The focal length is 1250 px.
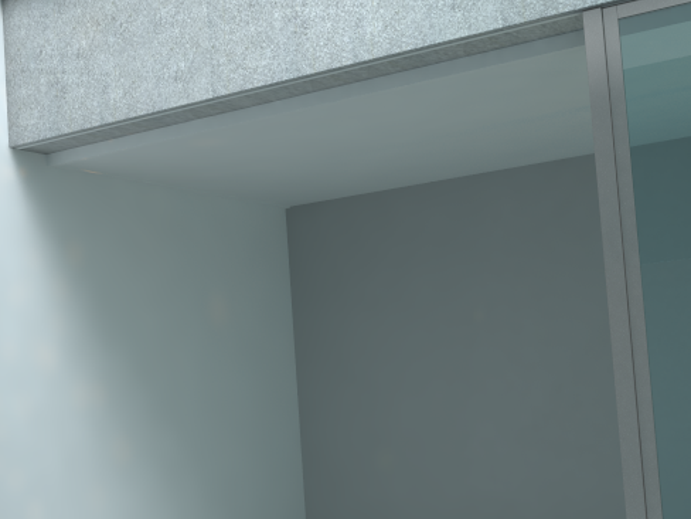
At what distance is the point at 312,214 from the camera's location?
6684 millimetres

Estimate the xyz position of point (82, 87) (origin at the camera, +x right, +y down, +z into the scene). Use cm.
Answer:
(-102, -67, 488)

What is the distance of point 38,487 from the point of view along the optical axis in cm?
497

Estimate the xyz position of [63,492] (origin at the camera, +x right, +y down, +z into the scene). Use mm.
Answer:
(-1162, 957, 5083)

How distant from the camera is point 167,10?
15.3 ft

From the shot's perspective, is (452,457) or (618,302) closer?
(618,302)

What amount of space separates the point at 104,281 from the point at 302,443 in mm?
1677

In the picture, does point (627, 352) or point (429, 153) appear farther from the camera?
point (429, 153)

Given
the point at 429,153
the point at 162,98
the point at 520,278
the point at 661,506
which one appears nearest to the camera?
the point at 661,506

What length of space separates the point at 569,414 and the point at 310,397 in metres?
1.43

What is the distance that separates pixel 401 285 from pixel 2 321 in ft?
7.22

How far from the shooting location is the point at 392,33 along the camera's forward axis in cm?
417

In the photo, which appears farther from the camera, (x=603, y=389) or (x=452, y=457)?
(x=452, y=457)

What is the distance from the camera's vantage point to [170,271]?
5868 millimetres

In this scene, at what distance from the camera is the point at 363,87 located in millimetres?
4459

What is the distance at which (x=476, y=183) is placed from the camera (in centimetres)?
620

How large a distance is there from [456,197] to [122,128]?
1.98 m

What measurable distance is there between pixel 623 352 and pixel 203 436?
2728 mm

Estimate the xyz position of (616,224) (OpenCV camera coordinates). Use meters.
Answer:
(0.80, -0.10, 3.75)

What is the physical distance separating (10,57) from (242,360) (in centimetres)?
197

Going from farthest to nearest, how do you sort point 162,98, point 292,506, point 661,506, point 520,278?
point 292,506 → point 520,278 → point 162,98 → point 661,506

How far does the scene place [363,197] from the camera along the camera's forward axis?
6.53 m

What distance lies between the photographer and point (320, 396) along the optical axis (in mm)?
6581
